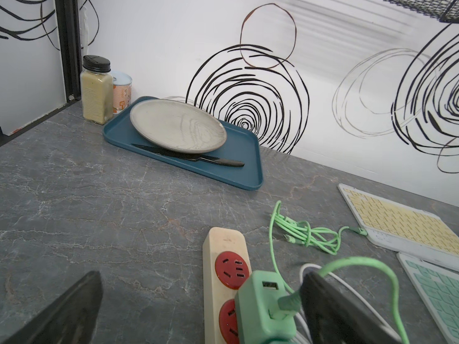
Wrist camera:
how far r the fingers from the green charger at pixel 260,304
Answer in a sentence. The gap between the jaw tips and the green charger at pixel 260,304 is about 7.7 centimetres.
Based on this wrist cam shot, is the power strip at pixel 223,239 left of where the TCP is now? no
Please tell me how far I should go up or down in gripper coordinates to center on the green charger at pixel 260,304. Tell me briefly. Move 6.1 centimetres down.
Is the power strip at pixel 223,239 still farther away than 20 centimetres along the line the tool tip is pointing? no
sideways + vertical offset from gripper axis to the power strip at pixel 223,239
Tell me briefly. Move 2.5 centimetres right and 9.6 centimetres down.
